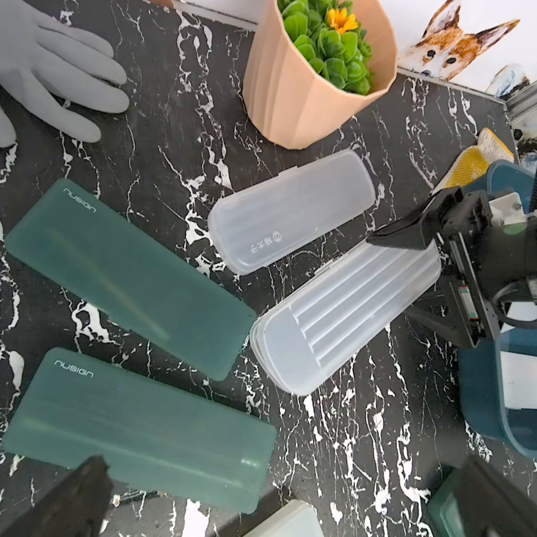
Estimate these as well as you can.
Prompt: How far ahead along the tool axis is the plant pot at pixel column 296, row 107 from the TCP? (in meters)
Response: 0.306 metres.

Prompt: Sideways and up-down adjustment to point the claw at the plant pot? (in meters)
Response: Right 0.009 metres, then up 0.065 metres.

